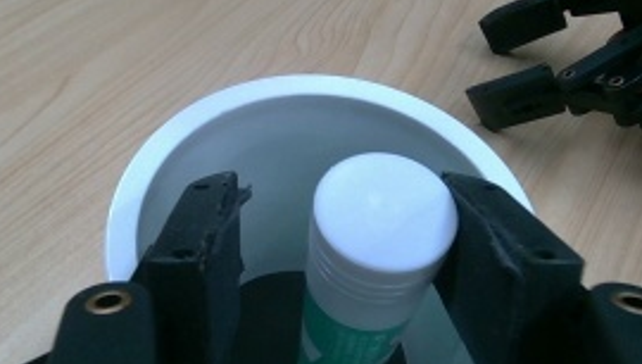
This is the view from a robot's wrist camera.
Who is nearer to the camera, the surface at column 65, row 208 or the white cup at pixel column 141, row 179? white cup at pixel column 141, row 179
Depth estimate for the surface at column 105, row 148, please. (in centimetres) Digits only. 27.5
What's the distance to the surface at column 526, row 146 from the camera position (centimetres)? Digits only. 31.9
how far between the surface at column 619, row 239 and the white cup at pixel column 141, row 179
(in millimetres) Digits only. 253
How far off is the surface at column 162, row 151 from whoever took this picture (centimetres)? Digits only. 14.5
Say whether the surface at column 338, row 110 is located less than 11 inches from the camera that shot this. Yes.
